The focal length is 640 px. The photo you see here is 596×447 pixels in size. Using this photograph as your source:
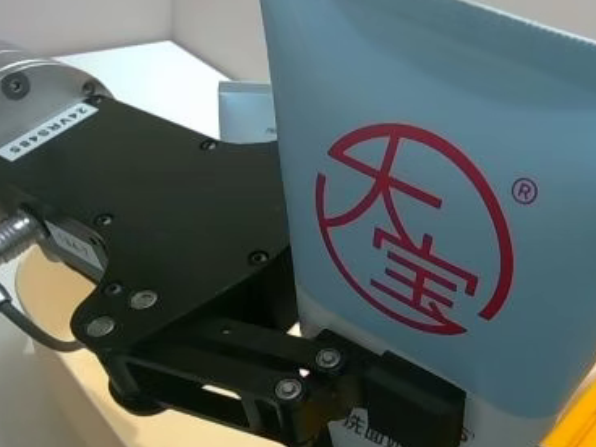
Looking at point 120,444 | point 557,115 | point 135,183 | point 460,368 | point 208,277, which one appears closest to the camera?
point 557,115

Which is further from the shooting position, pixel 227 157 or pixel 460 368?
pixel 227 157

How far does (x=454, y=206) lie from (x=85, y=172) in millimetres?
108

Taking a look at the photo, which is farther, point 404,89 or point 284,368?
point 284,368

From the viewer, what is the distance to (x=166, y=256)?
0.15 m

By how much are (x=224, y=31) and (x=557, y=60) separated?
2.297ft

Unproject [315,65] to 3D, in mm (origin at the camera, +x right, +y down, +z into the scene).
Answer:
(3, -25, 105)

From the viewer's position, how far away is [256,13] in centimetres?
69.2

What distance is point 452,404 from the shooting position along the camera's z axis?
0.380 feet

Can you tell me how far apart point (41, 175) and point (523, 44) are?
5.19 inches

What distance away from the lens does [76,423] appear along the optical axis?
0.35 metres

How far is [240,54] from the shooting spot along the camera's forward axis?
2.416 ft

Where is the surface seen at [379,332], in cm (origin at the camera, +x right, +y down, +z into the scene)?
(1.6, 2.2, 12.5)

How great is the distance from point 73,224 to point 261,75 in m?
0.58

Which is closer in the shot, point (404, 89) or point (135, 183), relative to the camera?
point (404, 89)

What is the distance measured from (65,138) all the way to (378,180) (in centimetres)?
10.8

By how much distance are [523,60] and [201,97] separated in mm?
657

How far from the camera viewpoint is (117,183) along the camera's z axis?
0.17 meters

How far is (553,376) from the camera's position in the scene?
10.4cm

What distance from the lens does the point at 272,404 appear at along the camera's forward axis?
125mm

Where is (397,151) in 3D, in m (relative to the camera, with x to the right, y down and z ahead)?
(0.016, -0.011, 0.102)

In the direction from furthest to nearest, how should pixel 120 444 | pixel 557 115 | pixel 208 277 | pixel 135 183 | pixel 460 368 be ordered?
pixel 120 444, pixel 135 183, pixel 208 277, pixel 460 368, pixel 557 115

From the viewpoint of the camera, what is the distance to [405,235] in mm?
108
